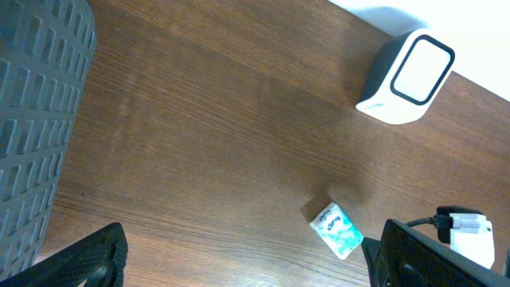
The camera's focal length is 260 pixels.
breadth of the teal packet at <331, 224>	5 centimetres
object length the teal packet at <331, 224>	7 centimetres
depth reading for the teal packet at <331, 224>	40 centimetres
